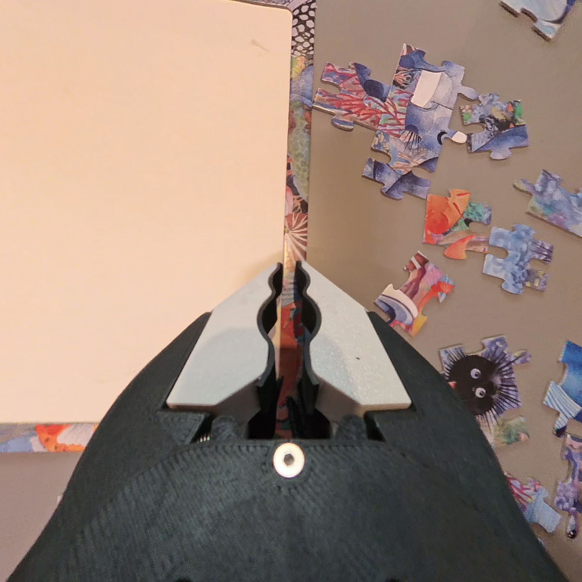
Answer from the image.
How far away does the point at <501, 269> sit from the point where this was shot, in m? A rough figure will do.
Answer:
I'd estimate 0.17 m.
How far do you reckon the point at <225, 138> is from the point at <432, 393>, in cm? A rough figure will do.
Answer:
My estimate is 18 cm.
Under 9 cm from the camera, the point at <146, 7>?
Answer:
no
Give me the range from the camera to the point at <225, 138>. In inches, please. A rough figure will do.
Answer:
Depth: 6 in.
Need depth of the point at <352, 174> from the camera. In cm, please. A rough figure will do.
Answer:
Somewhere near 16 cm.
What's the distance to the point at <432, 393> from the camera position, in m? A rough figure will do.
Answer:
Close to 0.07 m.
